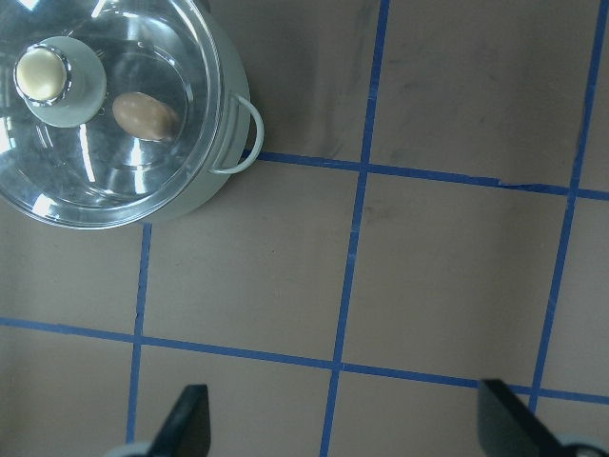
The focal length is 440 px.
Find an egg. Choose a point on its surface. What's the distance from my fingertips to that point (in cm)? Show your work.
Where the fingertips would meet: pixel (340, 391), depth ≈ 16.0 cm
Egg: pixel (140, 114), depth ≈ 41.8 cm
Forward = object depth − fingertip depth = 41.8 − 16.0 = 25.8 cm
Right of the fingertips ≈ -17.2 cm
Down from the fingertips ≈ -16.5 cm
Total distance = √(forward² + right² + down²) = √(25.8² + (-17.2)² + (-16.5)²) = 35.1 cm
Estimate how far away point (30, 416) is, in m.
0.554
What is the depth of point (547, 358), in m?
0.515
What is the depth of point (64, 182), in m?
0.410
